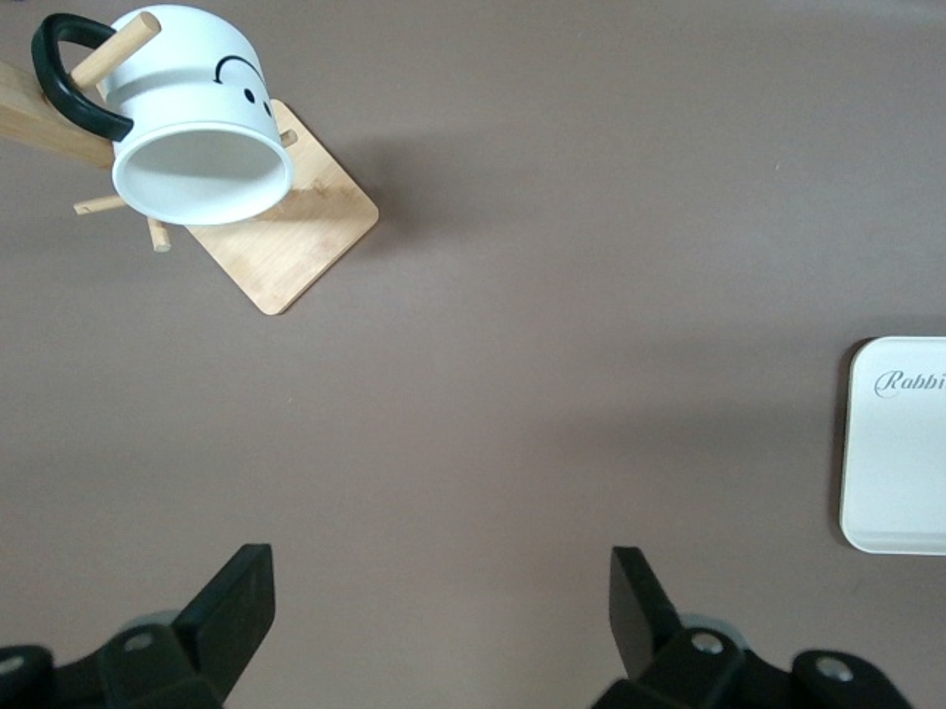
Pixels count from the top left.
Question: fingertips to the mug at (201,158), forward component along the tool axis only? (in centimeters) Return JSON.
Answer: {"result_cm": 19.7}

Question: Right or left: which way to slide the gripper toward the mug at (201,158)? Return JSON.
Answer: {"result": "left"}

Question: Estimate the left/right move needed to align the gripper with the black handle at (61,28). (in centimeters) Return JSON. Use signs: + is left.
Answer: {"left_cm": 20.0}

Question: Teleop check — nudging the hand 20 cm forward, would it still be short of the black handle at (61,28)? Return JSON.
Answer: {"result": false}

